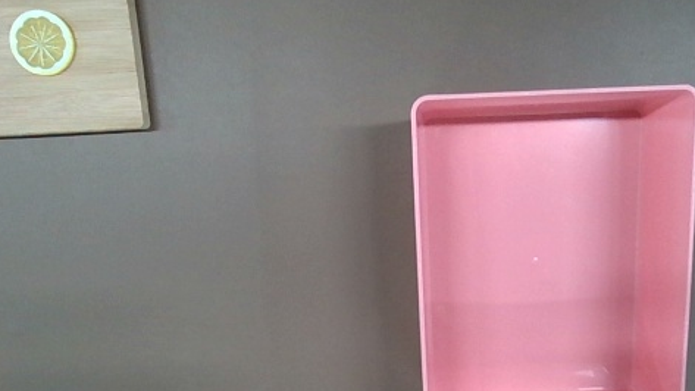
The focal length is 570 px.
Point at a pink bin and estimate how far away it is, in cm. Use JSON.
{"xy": [554, 194], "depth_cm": 58.1}
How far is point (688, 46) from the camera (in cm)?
55.2
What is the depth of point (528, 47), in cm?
55.3
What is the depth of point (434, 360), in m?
0.615
